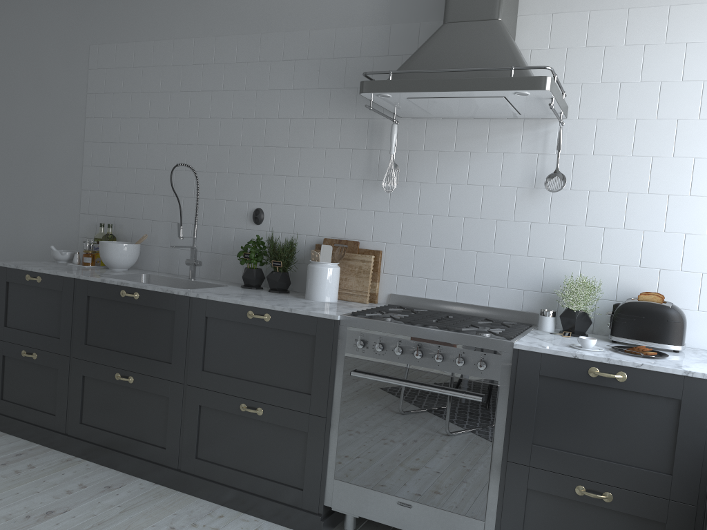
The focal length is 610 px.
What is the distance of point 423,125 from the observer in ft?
10.5

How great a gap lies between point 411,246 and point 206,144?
1.50 m

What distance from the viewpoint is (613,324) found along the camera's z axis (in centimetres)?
265

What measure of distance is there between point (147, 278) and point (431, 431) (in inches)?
83.8

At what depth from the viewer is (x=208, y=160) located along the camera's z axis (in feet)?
12.5

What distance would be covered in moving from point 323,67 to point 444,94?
3.51 ft

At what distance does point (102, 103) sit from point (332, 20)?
180 cm

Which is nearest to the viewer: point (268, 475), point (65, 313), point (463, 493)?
point (463, 493)

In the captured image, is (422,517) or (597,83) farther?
(597,83)

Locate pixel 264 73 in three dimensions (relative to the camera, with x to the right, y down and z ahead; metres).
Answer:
(-0.53, -1.14, 3.63)

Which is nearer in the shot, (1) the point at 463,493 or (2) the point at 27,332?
(1) the point at 463,493

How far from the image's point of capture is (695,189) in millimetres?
2685

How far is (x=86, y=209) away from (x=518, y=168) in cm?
297

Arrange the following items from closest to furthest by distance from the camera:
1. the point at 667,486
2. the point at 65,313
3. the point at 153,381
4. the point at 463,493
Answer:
the point at 667,486, the point at 463,493, the point at 153,381, the point at 65,313

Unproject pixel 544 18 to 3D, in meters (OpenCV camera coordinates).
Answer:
(0.92, -1.19, 2.94)

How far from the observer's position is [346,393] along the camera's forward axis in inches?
108

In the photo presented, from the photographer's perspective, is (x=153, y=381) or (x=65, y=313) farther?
(x=65, y=313)

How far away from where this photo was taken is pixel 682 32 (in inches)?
106

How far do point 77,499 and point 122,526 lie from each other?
0.36 meters

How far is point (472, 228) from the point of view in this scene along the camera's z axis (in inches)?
123

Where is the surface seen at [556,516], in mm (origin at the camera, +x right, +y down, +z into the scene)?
(787, 977, 2378)

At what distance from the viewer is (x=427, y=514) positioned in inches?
102

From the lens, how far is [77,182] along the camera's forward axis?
4319 mm
